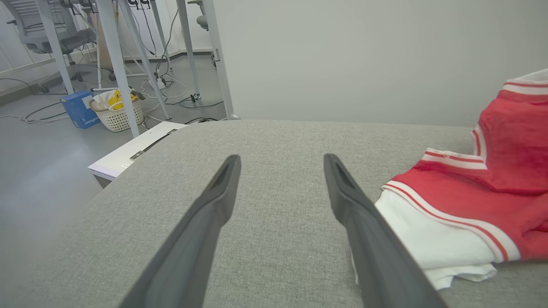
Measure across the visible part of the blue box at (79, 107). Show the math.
Physical size ≈ 21.6 cm
Edge pixels: (74, 93), (87, 127)
Size in the image = √((87 - 74)² + (127 - 93)²) = 36 px
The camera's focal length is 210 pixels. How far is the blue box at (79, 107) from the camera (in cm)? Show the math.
Distance = focal length × physical size / size in the image = 210 × 21.6 / 36 = 126.0 cm
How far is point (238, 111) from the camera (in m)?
0.717
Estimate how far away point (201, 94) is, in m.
1.647
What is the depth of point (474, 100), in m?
0.519
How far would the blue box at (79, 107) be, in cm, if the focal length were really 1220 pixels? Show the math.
Distance = focal length × physical size / size in the image = 1220 × 21.6 / 36 = 732.0 cm
